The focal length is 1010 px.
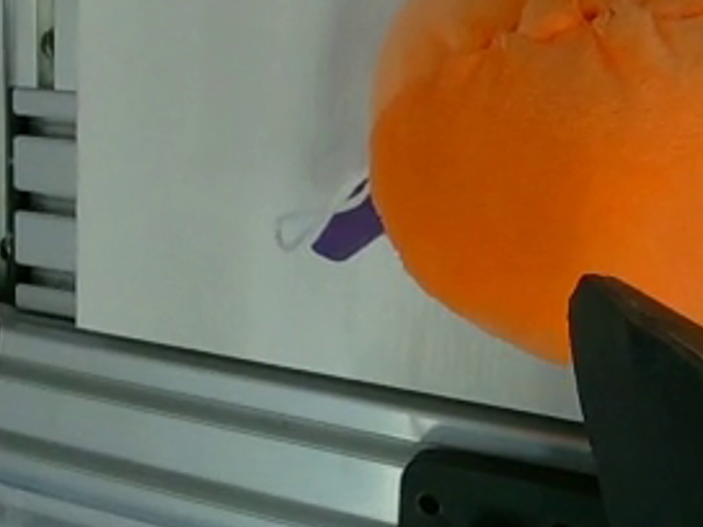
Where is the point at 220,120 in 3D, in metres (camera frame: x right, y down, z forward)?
(-0.044, -0.048, 0.332)

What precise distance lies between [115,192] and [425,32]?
0.546ft

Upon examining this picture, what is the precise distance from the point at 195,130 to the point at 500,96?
0.516 ft

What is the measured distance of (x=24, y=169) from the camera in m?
0.385

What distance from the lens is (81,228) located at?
0.360m

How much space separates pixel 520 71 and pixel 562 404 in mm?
142

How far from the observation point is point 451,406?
1.075 feet

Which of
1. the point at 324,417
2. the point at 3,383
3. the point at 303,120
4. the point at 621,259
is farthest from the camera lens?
the point at 3,383

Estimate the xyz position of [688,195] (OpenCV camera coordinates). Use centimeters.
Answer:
(6.3, -1.3, 19.4)

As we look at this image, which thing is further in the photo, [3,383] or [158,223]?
[3,383]

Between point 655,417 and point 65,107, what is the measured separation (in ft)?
0.964

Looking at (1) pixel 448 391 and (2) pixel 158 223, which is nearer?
(1) pixel 448 391

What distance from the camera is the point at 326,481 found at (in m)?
0.347

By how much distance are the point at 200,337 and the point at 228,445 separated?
0.129 feet

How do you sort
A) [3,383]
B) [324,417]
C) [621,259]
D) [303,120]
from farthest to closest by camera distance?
[3,383] → [324,417] → [303,120] → [621,259]

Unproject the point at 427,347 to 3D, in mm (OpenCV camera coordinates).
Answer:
(23, 26, 325)

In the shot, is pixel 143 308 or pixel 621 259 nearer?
pixel 621 259

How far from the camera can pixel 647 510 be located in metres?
0.124

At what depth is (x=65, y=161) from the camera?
0.369 metres

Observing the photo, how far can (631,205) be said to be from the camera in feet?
0.649

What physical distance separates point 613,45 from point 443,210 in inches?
1.99

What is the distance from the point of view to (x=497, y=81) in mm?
203

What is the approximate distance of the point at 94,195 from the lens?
1.167ft
